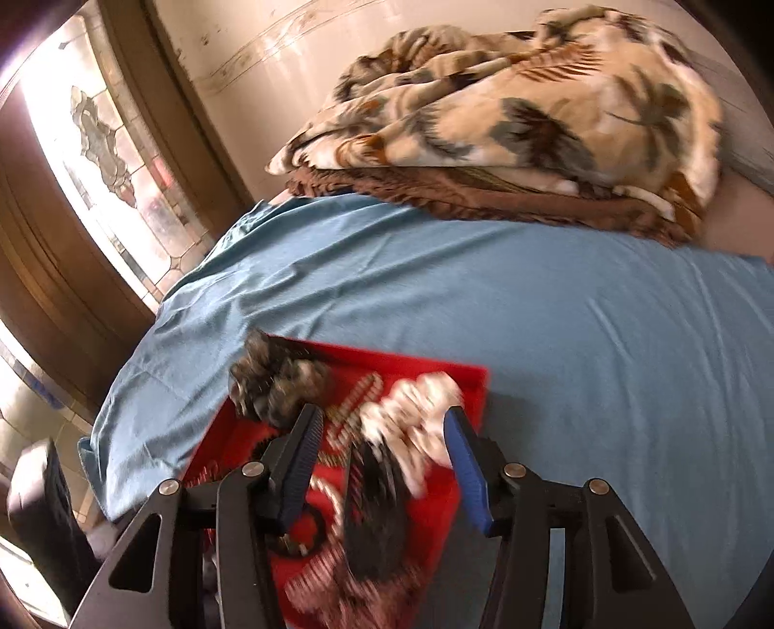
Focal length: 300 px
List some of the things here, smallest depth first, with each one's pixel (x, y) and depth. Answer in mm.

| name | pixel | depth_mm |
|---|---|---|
| black hair tie | [284, 546] | 180 |
| white scrunchie | [409, 421] | 215 |
| brown scrunchie | [270, 383] | 255 |
| red tray | [229, 441] | 265 |
| brown blanket | [445, 193] | 432 |

